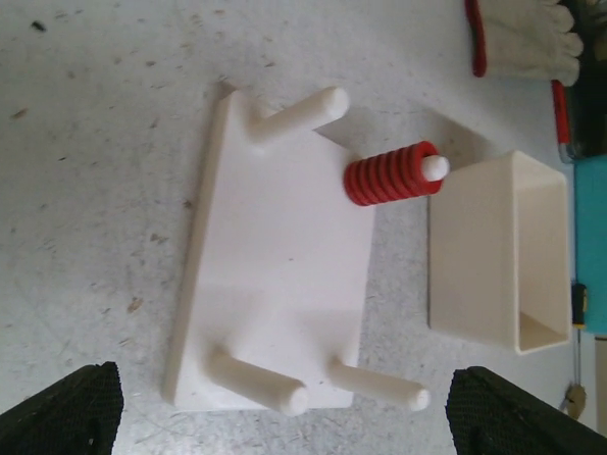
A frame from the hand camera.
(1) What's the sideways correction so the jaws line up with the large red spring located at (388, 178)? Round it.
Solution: 6 centimetres to the right
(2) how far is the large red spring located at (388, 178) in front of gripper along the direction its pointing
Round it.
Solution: Roughly 15 centimetres
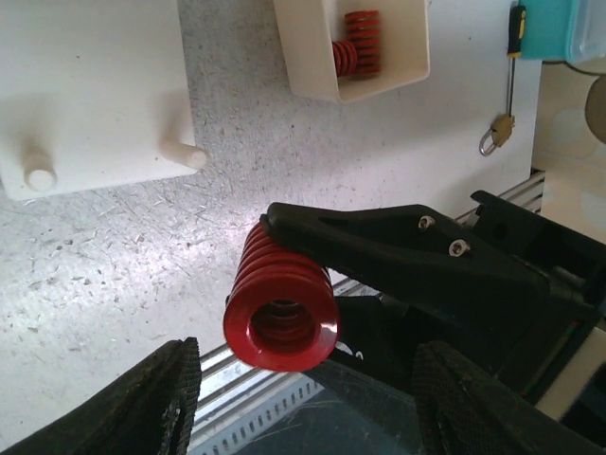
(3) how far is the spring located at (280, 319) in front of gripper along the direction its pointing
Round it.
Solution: Roughly 1 centimetre
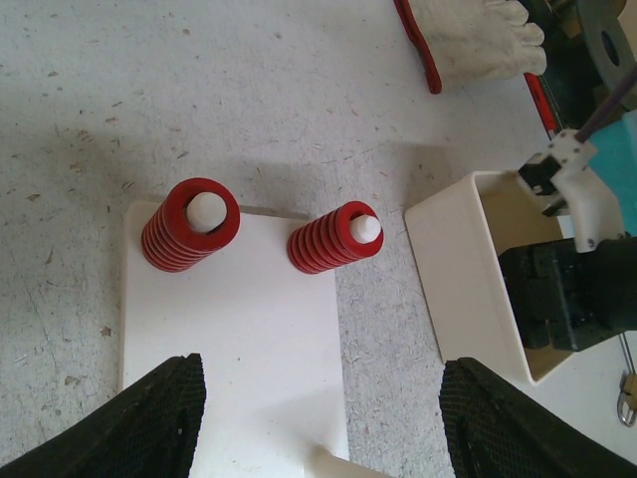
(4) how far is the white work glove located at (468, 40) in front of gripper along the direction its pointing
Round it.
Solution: Roughly 39 centimetres
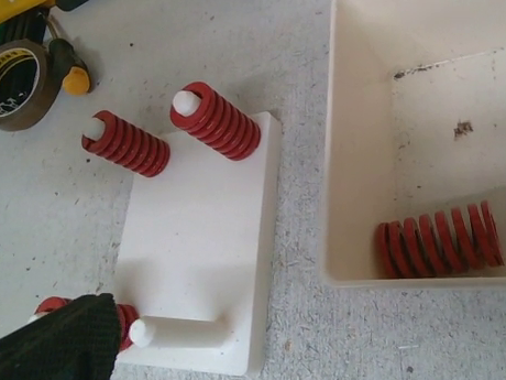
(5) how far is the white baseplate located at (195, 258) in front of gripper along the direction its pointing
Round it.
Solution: Roughly 14 centimetres
